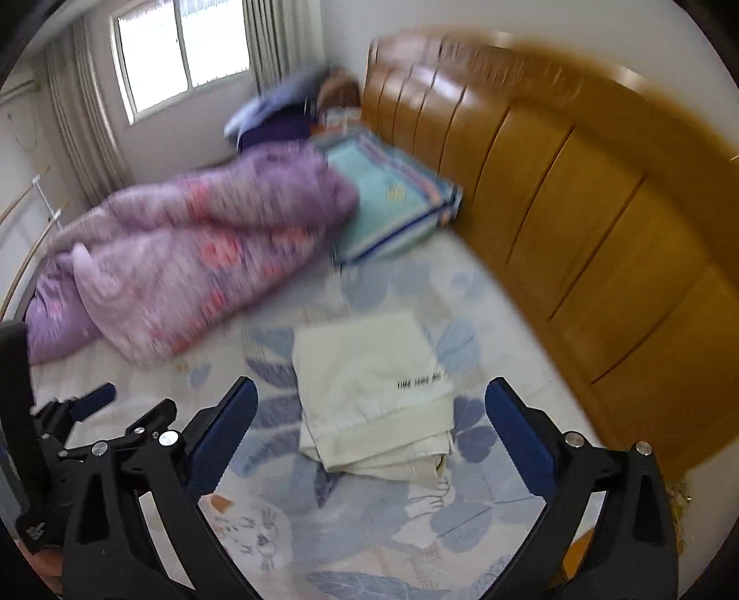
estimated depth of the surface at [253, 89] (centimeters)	184.3
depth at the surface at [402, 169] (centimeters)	79.2
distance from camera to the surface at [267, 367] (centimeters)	56.2
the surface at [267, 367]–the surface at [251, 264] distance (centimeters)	22.6
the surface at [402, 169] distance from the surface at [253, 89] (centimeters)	212.4
